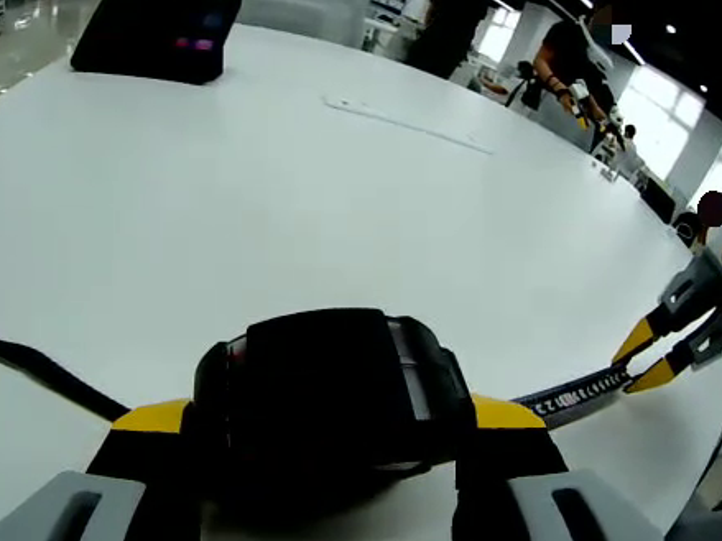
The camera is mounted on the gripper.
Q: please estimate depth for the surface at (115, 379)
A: ~4.9in.
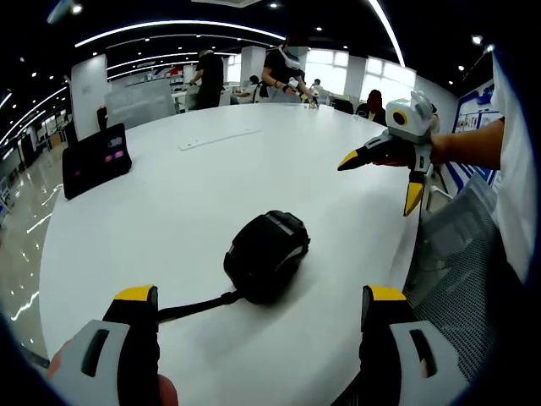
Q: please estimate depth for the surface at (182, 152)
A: ~18.1in.
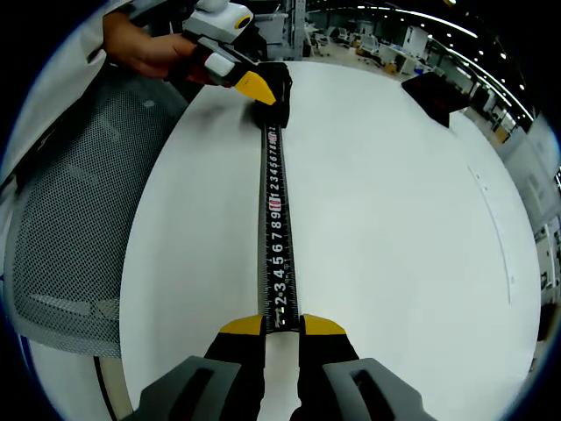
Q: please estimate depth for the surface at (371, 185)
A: ~7.4in.
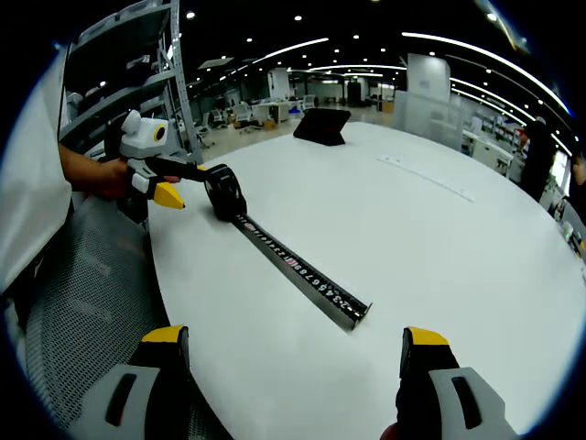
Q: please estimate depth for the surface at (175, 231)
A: ~11.8in.
